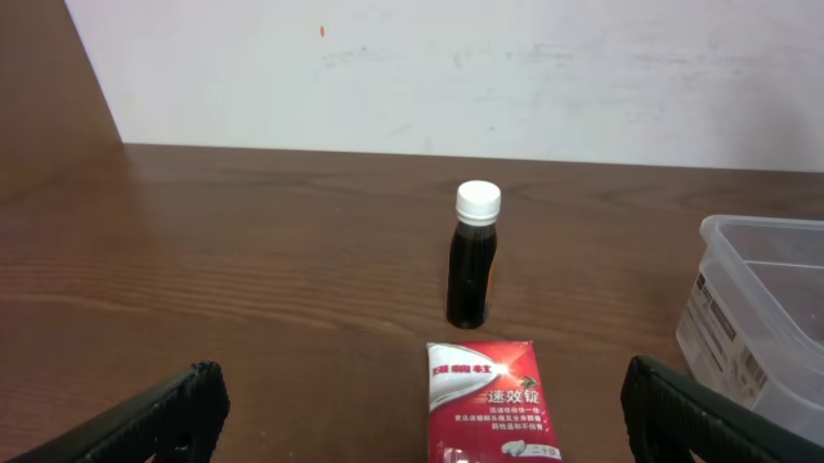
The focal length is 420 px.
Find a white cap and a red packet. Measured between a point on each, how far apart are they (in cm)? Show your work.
White cap: at (479, 193), depth ~ 28.1 cm
Red packet: at (491, 423), depth ~ 22.4 cm
Offset in the image plane ~ 12.9 cm
Depth offset = 28.1 - 22.4 = 5.7 cm
Total distance = sqrt(offset in the image plane**2 + depth offset**2) = sqrt(12.9**2 + 5.7**2) = 14.1 cm
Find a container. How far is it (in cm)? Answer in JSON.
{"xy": [751, 327], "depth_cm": 22.8}
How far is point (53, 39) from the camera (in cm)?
55.3
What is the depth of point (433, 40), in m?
0.525
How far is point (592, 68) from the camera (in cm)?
51.8
